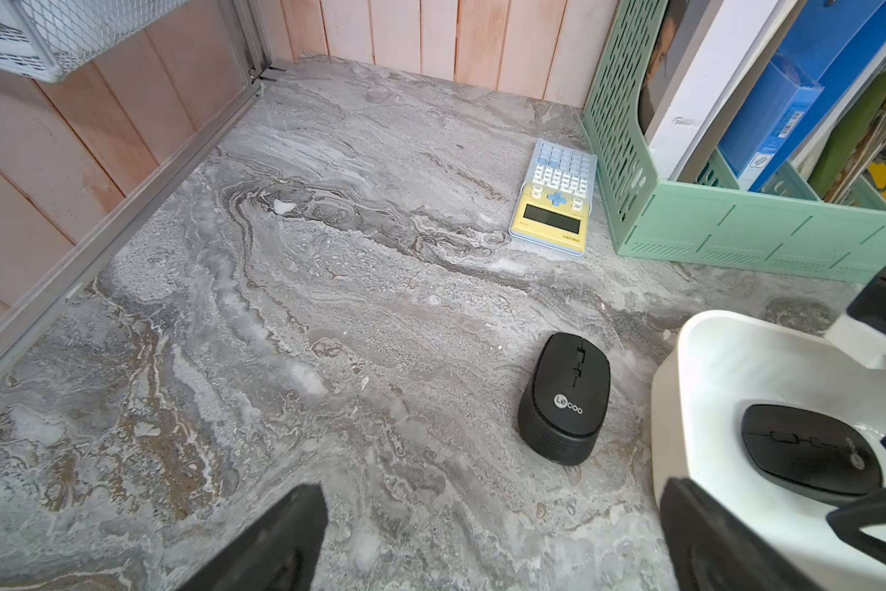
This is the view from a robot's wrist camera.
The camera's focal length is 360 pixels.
The gripper tips — how far from the mouse seen at (564, 401)? No need to be exact. Reply in plain English.
I estimate 16 centimetres.
